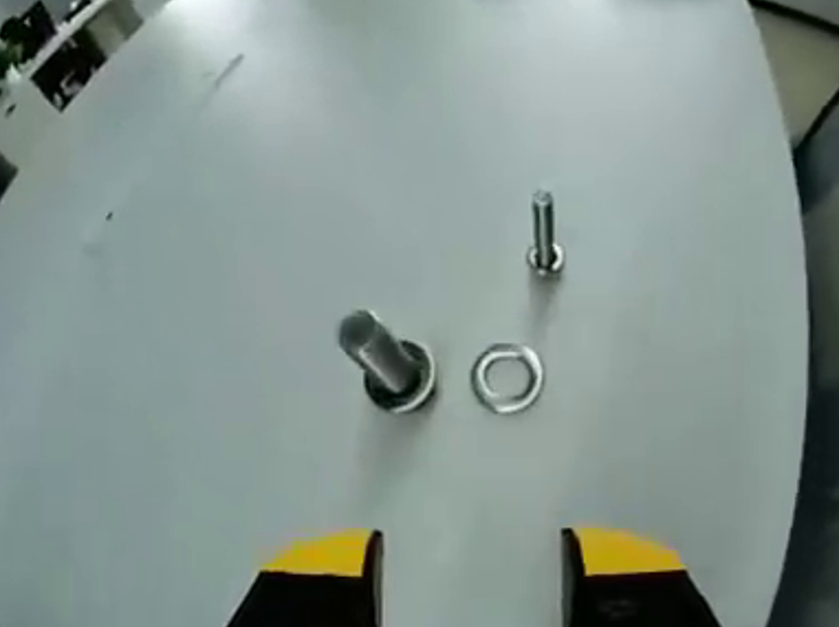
Give me the width of the washer at (505, 350), please. Measure in centimeters. Answer in JSON. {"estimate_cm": 3.5}
